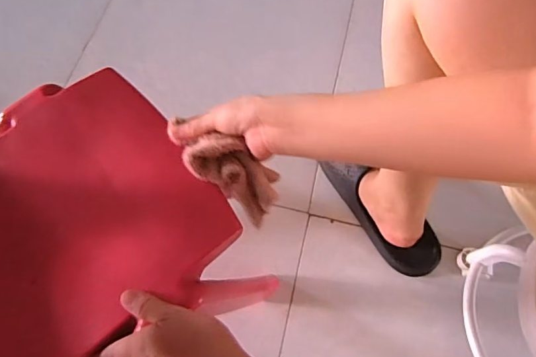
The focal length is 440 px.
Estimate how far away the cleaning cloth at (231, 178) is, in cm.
48.0
